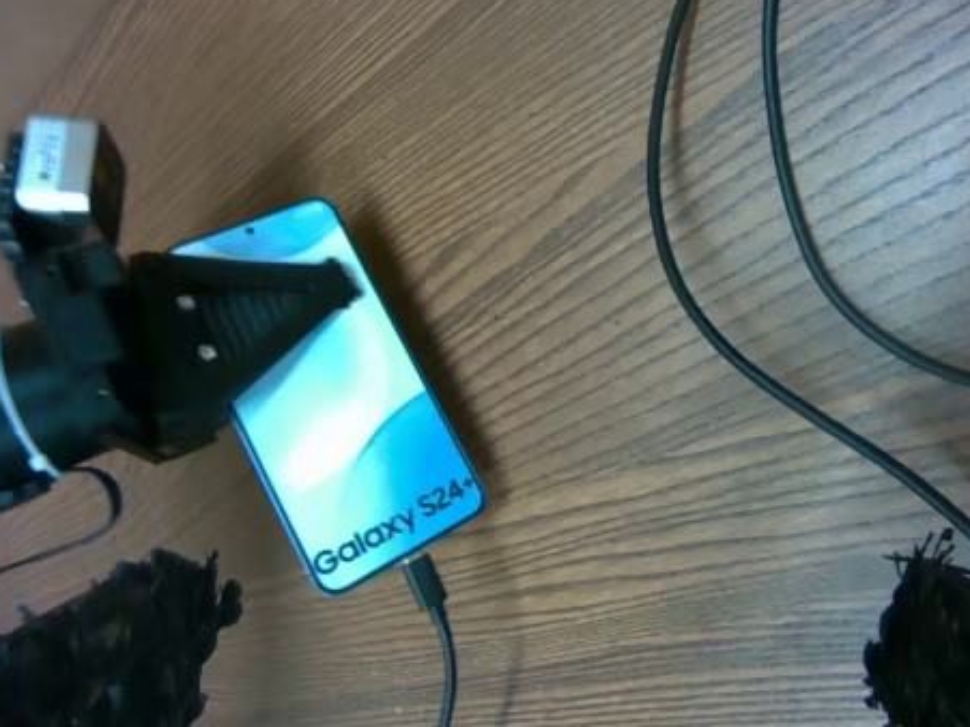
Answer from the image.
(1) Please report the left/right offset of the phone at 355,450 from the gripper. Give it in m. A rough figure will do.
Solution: I'd say 0.08 m left.
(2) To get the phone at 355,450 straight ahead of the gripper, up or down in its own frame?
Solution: Go down.
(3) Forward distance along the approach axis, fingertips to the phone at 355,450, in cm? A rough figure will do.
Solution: Around 17 cm forward.
